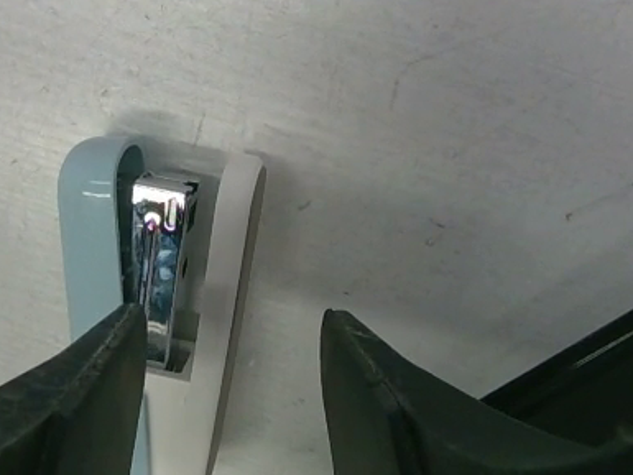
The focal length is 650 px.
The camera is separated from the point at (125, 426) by 4.8 inches.
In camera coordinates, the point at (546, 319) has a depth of 7.5 inches.
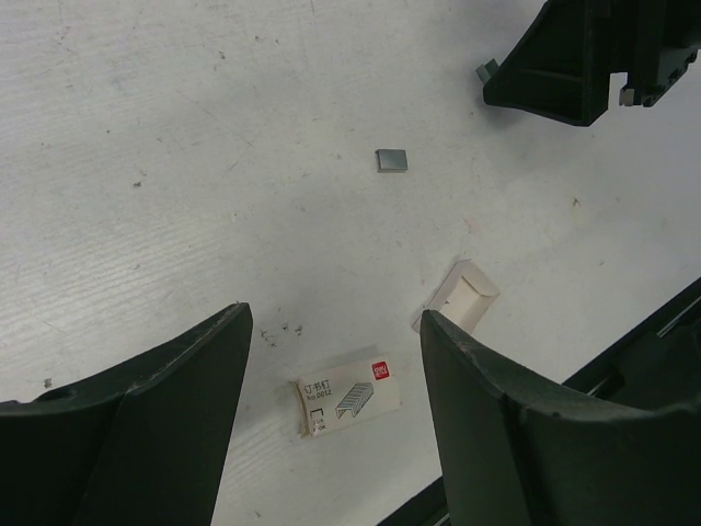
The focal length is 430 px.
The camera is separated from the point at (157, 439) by 3.2 inches.
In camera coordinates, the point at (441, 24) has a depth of 11.5 inches.
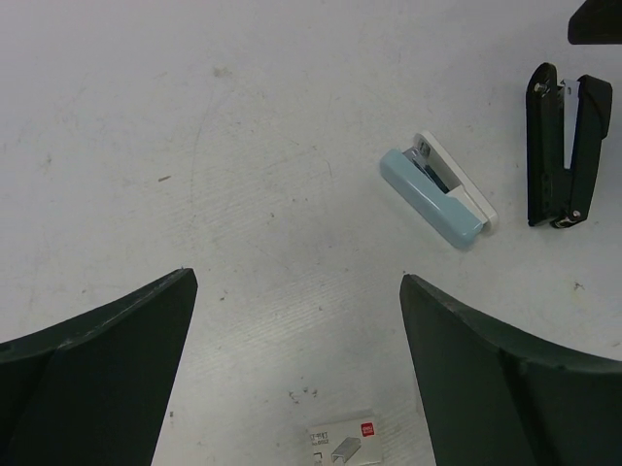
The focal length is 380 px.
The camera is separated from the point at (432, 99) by 14.6 inches.
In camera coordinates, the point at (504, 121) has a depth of 14.1 inches.
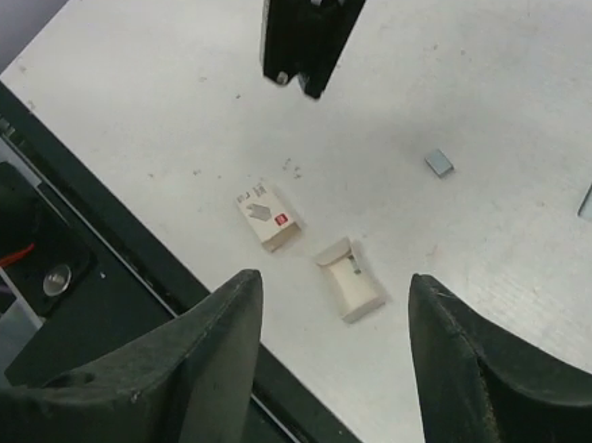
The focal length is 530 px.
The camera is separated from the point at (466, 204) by 14.2 inches.
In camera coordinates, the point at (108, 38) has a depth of 24.1 inches.
